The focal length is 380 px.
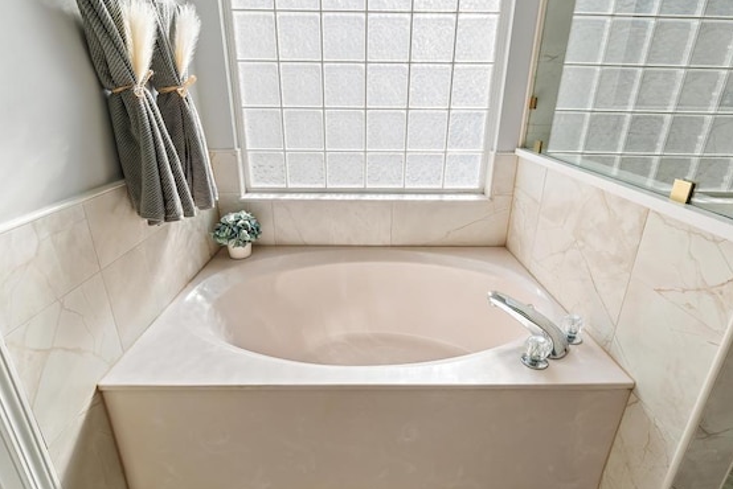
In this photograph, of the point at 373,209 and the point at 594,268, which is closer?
the point at 594,268

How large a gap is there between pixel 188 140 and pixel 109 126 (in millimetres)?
229

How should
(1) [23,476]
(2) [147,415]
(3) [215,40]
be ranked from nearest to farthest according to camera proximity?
(1) [23,476] → (2) [147,415] → (3) [215,40]

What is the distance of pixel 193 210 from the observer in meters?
1.24

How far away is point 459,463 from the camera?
113cm

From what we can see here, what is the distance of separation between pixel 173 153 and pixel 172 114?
16cm

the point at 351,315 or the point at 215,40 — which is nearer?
the point at 215,40

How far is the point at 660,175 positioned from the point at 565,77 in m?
0.72

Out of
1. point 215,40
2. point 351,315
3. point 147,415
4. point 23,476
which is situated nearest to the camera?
point 23,476

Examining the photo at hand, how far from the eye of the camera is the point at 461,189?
6.22 ft

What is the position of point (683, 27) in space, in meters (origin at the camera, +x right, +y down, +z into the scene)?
(1.00, -0.69, 1.21)

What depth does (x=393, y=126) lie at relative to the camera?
1.79m

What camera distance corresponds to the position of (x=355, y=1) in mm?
1603

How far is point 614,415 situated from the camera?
1.08 m

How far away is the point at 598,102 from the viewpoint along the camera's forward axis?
141 centimetres

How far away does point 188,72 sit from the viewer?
1.56 meters

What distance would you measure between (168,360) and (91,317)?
0.77 ft

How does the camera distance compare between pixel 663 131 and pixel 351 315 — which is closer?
pixel 663 131

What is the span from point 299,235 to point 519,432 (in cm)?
126

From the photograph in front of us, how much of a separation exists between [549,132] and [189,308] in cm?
161

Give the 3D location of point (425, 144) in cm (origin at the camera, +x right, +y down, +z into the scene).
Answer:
(28, -48, 183)

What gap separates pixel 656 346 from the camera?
957mm

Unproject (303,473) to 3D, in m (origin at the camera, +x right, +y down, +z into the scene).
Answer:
(-0.19, 0.69, 1.14)
